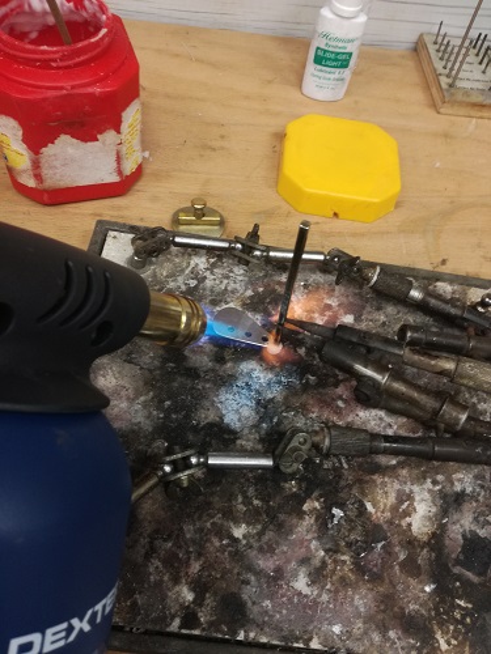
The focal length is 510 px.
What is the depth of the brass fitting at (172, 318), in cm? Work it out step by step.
Opposite edges: (148, 312), (205, 328)
Physical size across the view: about 2.6 cm
Apparent size = sqrt((205 - 148)^2 + (328 - 312)^2) = 59 px
Distance from the camera = focal length * physical size / apparent size = 510 * 2.6 / 59 = 22.5 cm
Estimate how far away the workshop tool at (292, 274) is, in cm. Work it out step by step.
Opposite edges: (305, 220), (277, 343)
Physical size across the view: about 5.7 cm
Apparent size = sqrt((305 - 277)^2 + (343 - 220)^2) = 126 px
Distance from the camera = focal length * physical size / apparent size = 510 * 5.7 / 126 = 23.1 cm
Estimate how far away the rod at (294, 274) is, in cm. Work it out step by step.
Opposite edges: (306, 220), (277, 342)
Physical size across the view: about 5.7 cm
Apparent size = sqrt((306 - 277)^2 + (342 - 220)^2) = 125 px
Distance from the camera = focal length * physical size / apparent size = 510 * 5.7 / 125 = 23.3 cm
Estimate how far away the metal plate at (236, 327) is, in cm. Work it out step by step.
Opposite edges: (209, 318), (269, 339)
Physical size across the view: about 3.3 cm
Apparent size = sqrt((269 - 209)^2 + (339 - 318)^2) = 64 px
Distance from the camera = focal length * physical size / apparent size = 510 * 3.3 / 64 = 26.3 cm
